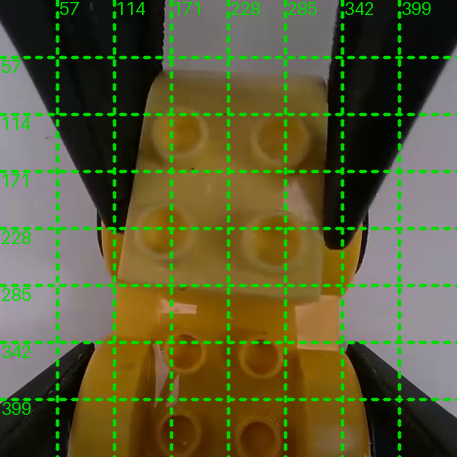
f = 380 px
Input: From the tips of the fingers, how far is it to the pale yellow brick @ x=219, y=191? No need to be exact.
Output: about 0.05 metres
